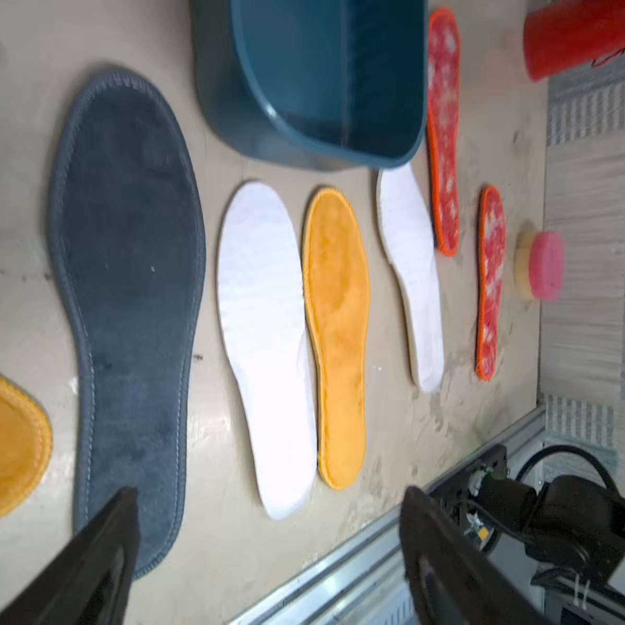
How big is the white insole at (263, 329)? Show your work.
Physical size ~ 23.3 cm
Edge pixels: (248, 182), (284, 516)
Apparent size = sqrt((284 - 248)**2 + (516 - 182)**2) = 336 px
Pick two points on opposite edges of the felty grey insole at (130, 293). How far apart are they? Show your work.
Physical size ~ 25.9 cm
Edge pixels: (111, 69), (155, 566)
Apparent size = sqrt((155 - 111)**2 + (566 - 69)**2) = 499 px
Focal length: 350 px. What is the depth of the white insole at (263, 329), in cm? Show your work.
Distance = focal length * physical size / apparent size = 350 * 23.3 / 336 = 24.3 cm
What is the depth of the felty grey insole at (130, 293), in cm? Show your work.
Distance = focal length * physical size / apparent size = 350 * 25.9 / 499 = 18.2 cm
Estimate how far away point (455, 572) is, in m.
0.062
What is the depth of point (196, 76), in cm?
20.6
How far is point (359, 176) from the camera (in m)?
0.304
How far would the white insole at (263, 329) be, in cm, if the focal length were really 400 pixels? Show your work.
Distance = focal length * physical size / apparent size = 400 * 23.3 / 336 = 27.7 cm
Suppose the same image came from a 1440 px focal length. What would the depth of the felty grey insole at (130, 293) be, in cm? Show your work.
Distance = focal length * physical size / apparent size = 1440 * 25.9 / 499 = 74.7 cm
